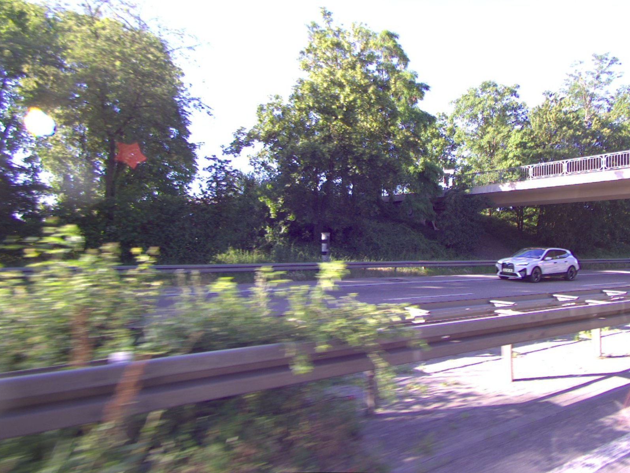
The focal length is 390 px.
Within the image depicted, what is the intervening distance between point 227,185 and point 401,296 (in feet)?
36.1

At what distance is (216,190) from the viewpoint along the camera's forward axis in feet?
62.7

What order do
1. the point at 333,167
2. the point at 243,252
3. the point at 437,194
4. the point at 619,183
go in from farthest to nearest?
the point at 437,194 → the point at 619,183 → the point at 243,252 → the point at 333,167

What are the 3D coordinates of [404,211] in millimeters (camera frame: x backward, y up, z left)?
(-27262, 1667, -6335)

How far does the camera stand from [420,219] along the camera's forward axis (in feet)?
101

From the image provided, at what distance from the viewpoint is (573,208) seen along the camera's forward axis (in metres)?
33.6

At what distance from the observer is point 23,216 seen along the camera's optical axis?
62.5 feet

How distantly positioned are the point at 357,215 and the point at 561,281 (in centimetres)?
1186

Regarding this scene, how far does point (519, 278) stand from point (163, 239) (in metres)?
17.1

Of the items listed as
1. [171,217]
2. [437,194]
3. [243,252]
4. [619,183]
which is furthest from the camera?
[437,194]

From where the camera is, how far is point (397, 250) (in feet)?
83.1

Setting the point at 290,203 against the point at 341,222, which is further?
the point at 341,222

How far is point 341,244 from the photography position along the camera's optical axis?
24.1 meters

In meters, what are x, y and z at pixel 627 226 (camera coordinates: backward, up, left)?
(-40.78, 1.08, -34.01)

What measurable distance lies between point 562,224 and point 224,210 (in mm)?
29633

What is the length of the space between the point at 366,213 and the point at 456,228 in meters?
6.78

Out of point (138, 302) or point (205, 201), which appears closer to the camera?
point (138, 302)

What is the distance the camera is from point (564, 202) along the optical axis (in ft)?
109

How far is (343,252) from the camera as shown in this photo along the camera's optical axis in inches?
930

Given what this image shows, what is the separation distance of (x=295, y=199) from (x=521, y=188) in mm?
16166

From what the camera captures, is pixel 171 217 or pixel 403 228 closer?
pixel 171 217

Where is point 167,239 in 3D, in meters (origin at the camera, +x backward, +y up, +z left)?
(-18.35, -0.11, 6.86)

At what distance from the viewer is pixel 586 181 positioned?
24.0m
